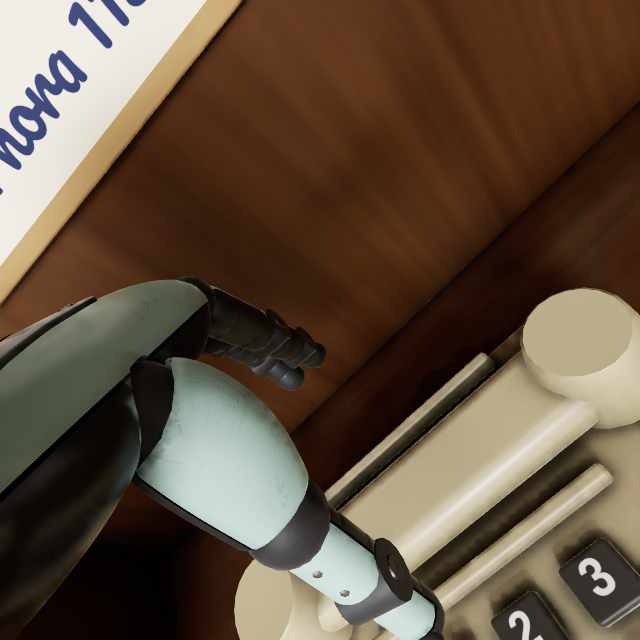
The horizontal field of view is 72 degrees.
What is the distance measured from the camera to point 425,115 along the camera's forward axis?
9.27 inches

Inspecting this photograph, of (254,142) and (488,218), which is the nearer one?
(254,142)

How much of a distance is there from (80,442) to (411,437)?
0.189 m

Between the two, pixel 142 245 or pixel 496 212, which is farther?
pixel 496 212

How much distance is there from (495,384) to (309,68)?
0.165 meters

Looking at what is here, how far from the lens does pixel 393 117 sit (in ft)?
0.754

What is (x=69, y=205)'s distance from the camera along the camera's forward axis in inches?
7.67

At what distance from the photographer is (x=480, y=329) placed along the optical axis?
280mm

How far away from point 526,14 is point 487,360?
0.178m

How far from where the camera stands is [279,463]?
82 millimetres

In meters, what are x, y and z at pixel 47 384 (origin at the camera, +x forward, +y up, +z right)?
(0.061, -0.009, -0.038)

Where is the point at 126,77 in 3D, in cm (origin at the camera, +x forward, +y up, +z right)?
(17.6, 9.7, -7.8)

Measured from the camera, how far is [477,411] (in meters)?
0.188

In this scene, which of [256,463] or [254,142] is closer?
[256,463]

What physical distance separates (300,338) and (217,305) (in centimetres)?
4.7

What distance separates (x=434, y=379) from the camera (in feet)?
0.933

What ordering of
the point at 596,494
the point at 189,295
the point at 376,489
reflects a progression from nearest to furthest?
the point at 189,295 < the point at 596,494 < the point at 376,489

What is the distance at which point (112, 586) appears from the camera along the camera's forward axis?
1.044 ft

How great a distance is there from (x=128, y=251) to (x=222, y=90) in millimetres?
89

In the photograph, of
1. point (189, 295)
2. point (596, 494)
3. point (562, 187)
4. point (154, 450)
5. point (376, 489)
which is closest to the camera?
point (154, 450)

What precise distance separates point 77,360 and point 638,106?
0.353 meters

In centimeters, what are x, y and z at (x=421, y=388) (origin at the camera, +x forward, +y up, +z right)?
(28.7, -4.5, 6.6)

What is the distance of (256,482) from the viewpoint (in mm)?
79
